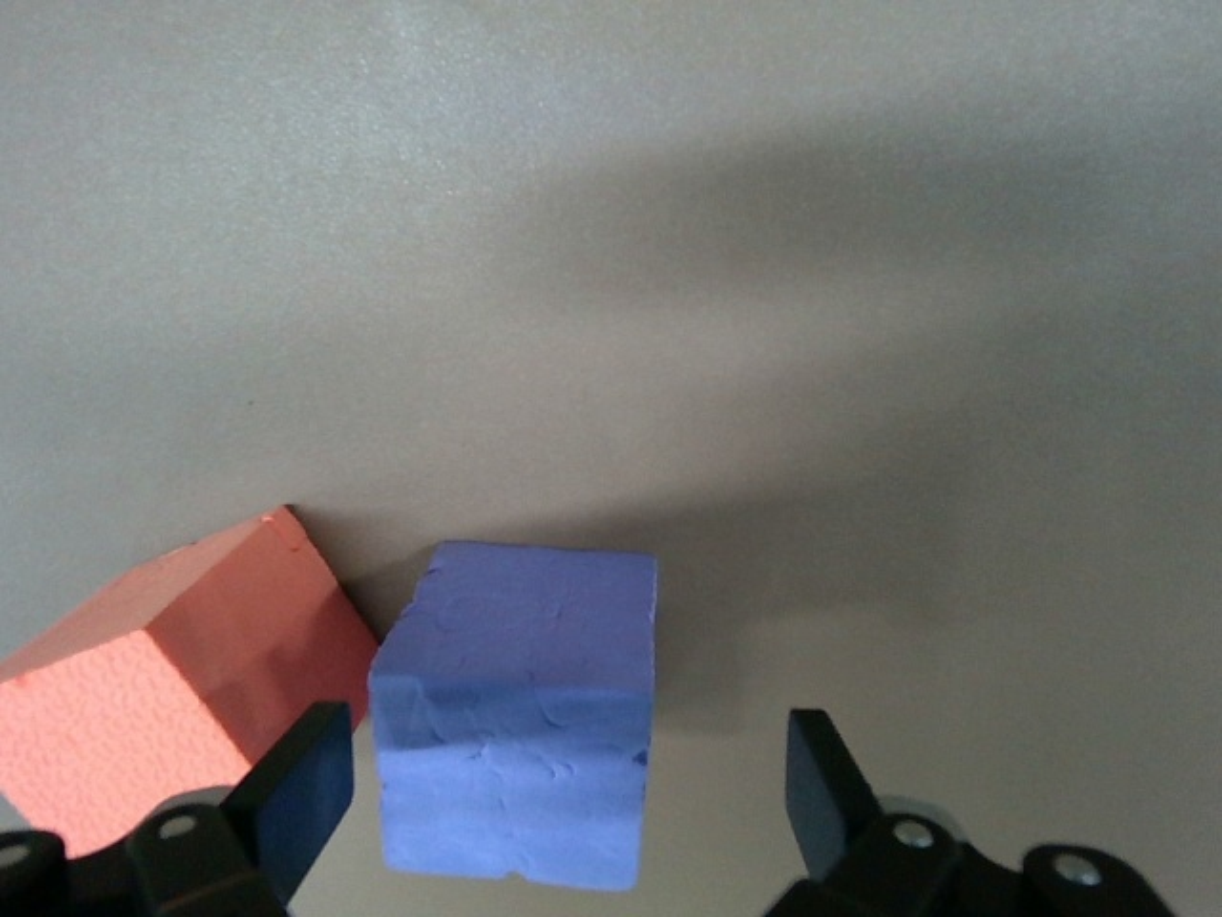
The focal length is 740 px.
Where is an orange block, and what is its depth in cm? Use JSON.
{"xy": [149, 698], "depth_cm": 15.3}
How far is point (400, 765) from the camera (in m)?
0.162
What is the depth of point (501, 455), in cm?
19.5
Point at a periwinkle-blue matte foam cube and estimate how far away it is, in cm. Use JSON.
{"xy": [510, 679], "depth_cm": 15.5}
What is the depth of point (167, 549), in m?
0.211
